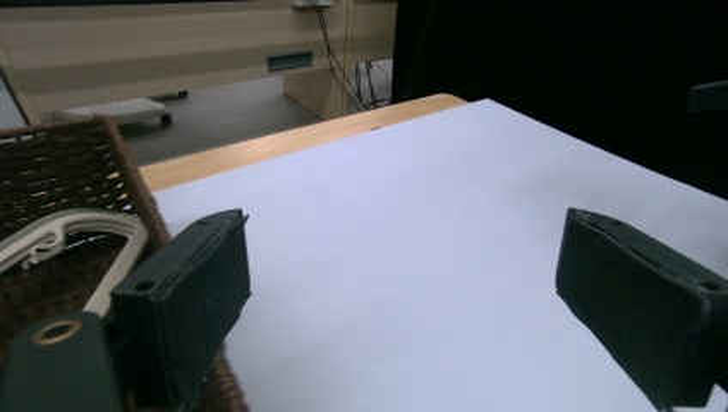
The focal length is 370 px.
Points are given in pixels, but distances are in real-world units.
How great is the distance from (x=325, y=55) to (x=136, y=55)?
746mm

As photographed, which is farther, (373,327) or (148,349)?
(373,327)

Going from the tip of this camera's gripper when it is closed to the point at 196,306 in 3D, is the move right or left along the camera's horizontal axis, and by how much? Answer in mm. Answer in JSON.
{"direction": "left", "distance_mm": 41}

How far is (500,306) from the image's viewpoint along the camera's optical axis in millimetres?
324

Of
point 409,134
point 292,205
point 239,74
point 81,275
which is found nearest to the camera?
point 81,275

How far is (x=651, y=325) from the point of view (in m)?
0.07

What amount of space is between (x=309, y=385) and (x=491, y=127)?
51.3cm

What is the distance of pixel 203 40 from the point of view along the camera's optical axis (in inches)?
51.94

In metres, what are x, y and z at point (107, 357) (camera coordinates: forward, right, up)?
(0.053, -0.037, -0.022)

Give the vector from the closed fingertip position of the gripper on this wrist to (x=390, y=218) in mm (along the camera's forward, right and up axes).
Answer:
(297, 19, -7)

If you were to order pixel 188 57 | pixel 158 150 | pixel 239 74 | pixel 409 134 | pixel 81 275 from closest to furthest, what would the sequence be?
pixel 81 275, pixel 409 134, pixel 188 57, pixel 239 74, pixel 158 150

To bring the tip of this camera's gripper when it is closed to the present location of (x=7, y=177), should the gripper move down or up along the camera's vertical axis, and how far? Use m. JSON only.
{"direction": "up", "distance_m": 0.028}

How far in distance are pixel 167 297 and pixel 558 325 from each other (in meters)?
0.33

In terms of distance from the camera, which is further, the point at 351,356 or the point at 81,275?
the point at 81,275

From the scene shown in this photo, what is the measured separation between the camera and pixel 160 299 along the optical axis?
60 millimetres

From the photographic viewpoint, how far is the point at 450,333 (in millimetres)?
299

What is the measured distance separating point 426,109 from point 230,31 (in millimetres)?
1006

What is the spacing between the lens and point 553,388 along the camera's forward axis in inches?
10.53

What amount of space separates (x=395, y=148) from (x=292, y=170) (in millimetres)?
157

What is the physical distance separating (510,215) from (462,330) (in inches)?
7.14

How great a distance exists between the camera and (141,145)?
1632 mm

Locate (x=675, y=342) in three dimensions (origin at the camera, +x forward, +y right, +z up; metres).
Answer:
(0.063, 0.053, -0.023)

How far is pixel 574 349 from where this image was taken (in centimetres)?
29.5

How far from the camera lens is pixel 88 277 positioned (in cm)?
30.6

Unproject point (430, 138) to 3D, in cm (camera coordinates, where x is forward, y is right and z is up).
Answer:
(57.5, 10.1, 10.5)

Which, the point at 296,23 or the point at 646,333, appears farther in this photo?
the point at 296,23

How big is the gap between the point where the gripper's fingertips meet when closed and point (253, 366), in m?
0.20
